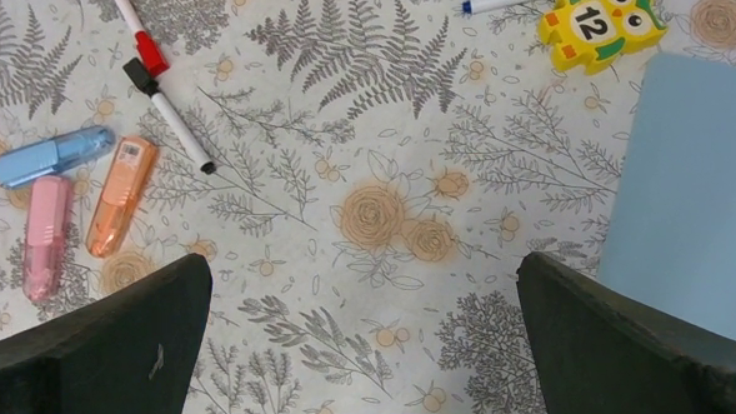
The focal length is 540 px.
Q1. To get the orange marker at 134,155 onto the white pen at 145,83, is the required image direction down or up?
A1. Up.

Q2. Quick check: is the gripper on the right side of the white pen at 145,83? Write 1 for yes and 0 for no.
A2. 1

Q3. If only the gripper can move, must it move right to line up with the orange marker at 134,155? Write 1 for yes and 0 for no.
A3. 0

